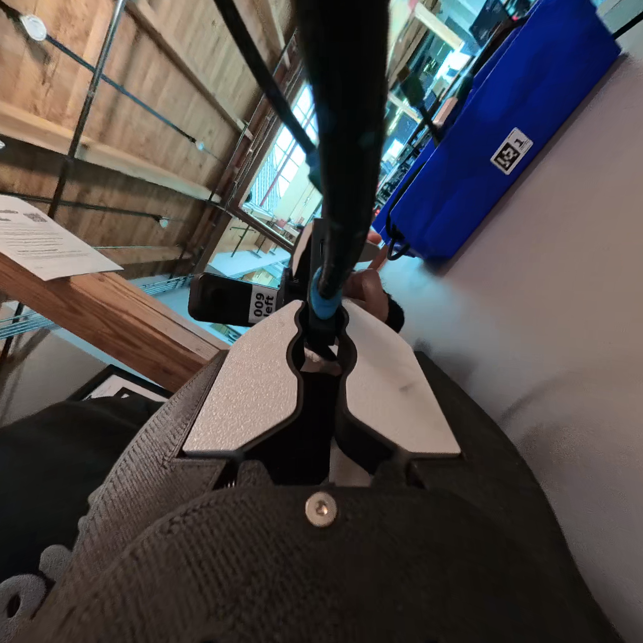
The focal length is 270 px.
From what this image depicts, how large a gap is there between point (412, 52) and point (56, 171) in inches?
236.74

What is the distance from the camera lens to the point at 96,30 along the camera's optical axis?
2.187m

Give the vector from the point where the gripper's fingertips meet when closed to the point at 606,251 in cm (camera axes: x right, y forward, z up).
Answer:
(17.1, 1.8, 3.4)

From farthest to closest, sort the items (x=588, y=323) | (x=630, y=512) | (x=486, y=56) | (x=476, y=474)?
(x=486, y=56), (x=588, y=323), (x=630, y=512), (x=476, y=474)

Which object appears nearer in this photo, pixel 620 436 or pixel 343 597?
pixel 343 597

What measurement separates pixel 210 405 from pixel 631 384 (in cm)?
16.7

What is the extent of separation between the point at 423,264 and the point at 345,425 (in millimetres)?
428

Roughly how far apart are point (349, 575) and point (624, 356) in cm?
15.7

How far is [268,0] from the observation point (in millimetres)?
3190

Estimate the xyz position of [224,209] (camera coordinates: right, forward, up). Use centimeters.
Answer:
(-178.0, 497.1, 207.1)

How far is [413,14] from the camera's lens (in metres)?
4.730

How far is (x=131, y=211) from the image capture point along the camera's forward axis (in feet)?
11.959

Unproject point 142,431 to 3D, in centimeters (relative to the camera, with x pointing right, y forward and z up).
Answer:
(-4.5, 6.8, -2.8)

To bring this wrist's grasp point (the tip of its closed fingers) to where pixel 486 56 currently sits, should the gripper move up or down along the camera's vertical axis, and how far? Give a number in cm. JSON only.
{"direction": "up", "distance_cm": 202.1}

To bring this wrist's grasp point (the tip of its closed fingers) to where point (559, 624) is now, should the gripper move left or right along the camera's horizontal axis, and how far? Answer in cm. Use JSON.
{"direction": "right", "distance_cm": 3.3}

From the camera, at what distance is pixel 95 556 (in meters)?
0.047

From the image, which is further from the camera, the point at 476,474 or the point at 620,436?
the point at 620,436

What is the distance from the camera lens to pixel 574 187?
8.84 inches

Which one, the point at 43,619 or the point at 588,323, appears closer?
the point at 43,619

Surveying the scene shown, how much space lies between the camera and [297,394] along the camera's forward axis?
0.078 metres

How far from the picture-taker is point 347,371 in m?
0.105

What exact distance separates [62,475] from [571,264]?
464 millimetres

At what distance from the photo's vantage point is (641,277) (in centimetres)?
13.6

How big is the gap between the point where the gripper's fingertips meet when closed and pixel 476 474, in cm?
10.1

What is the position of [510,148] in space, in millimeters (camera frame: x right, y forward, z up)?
(220, 314, 201)

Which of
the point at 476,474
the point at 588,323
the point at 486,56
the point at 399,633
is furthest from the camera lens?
the point at 486,56

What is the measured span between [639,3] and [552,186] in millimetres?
309
